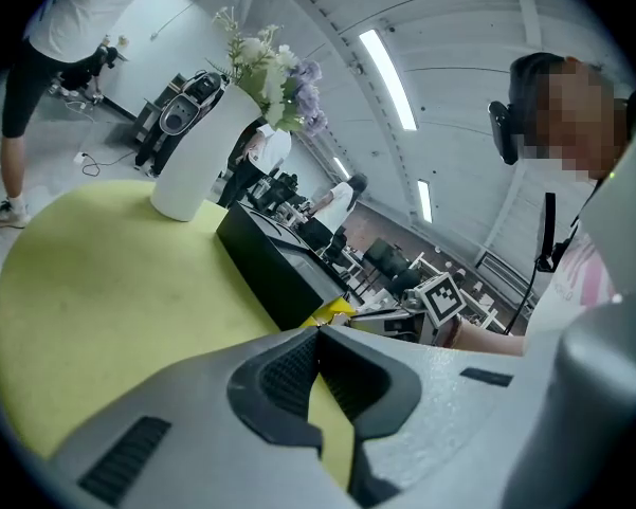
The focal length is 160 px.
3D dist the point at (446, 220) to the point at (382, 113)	279.5 centimetres
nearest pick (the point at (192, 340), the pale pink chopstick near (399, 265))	Not in this picture
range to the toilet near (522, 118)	Toilet not visible
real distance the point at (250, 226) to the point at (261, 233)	2.9 centimetres
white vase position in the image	(197, 153)
